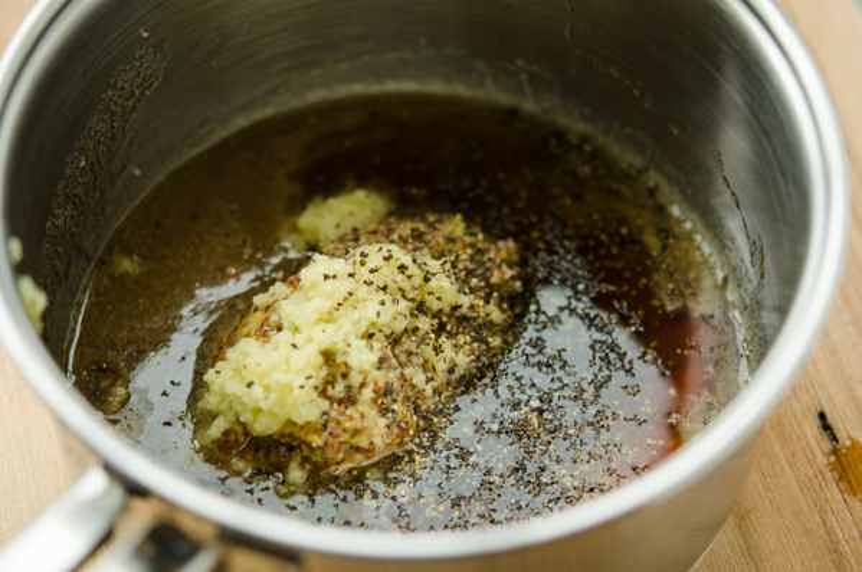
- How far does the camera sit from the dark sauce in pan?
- About 24.1 cm.
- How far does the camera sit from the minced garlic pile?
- About 23.4 cm.
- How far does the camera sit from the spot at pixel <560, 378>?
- About 24.8 cm.
